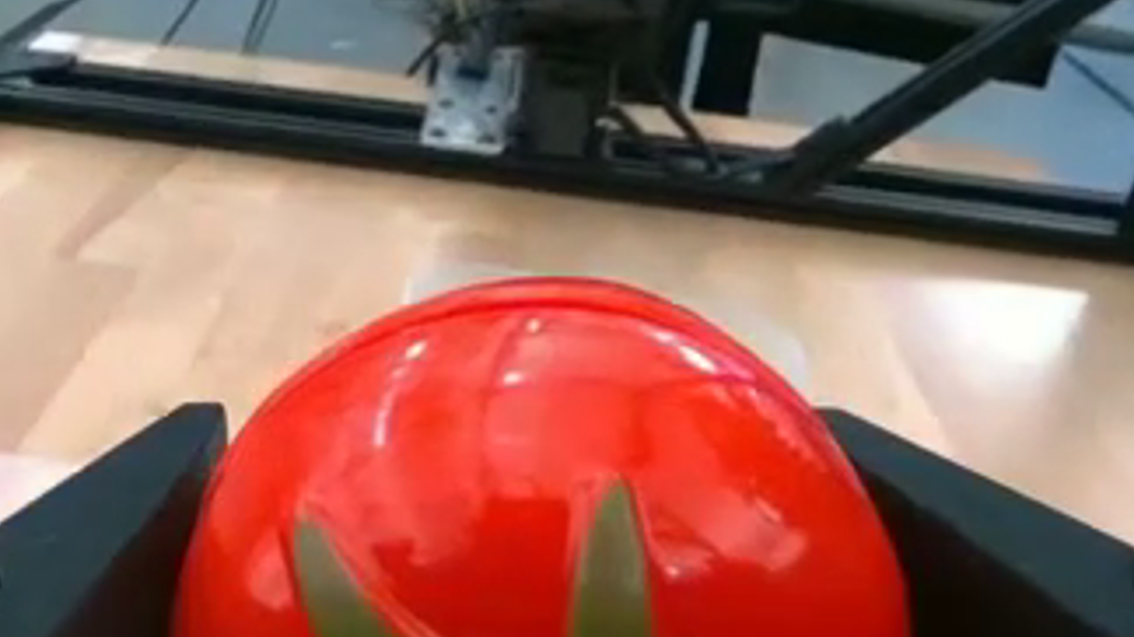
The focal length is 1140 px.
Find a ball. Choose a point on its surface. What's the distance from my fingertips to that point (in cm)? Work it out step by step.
Where the fingertips would meet: at (534, 472), depth ≈ 11.0 cm
Ball: at (236, 631), depth ≈ 7.1 cm
Forward = object depth - fingertip depth = 7.1 - 11.0 = -3.9 cm
Right of the fingertips ≈ -2.2 cm
Down from the fingertips ≈ 0.3 cm
Distance = √(forward² + right² + down²) = √((-3.9)² + (-2.2)² + 0.3²) = 4.5 cm
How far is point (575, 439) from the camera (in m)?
0.071
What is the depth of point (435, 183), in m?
0.672
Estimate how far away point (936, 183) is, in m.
0.700
